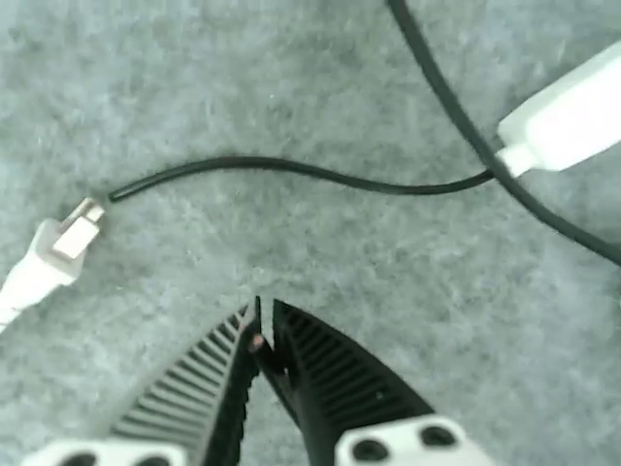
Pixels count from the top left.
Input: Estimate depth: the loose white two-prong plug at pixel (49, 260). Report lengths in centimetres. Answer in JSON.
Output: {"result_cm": 11.8}
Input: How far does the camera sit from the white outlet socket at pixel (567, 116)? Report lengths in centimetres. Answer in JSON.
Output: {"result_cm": 11.8}
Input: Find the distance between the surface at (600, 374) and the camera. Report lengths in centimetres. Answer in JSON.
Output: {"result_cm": 14.6}
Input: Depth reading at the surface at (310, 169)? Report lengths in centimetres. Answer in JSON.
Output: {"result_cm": 12.0}
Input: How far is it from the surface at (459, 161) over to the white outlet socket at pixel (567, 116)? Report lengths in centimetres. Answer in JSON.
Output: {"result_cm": 3.0}
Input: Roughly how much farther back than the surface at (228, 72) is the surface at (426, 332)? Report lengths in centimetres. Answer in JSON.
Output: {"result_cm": 2.6}
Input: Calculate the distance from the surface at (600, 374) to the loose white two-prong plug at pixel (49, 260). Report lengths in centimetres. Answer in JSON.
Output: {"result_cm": 17.3}
